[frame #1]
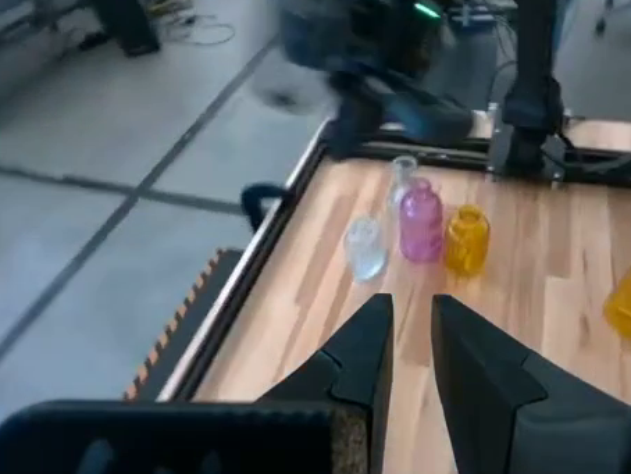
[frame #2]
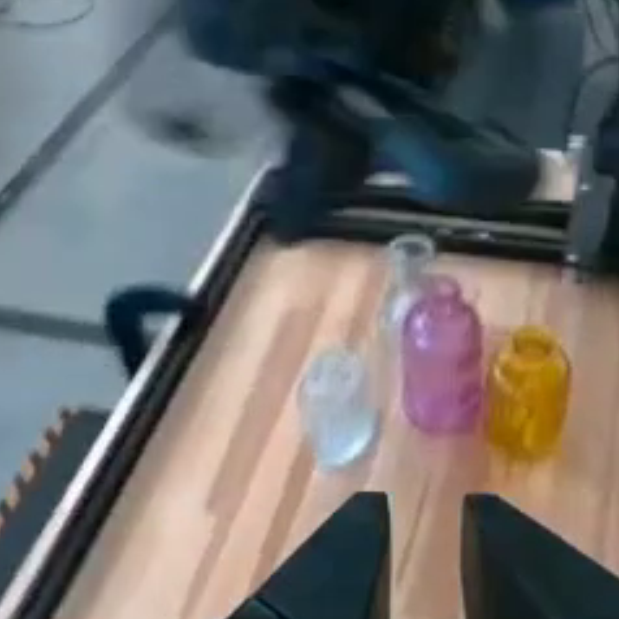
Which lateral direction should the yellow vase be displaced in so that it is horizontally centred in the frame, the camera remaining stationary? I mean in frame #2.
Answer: left
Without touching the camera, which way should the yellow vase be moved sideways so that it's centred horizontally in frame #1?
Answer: left
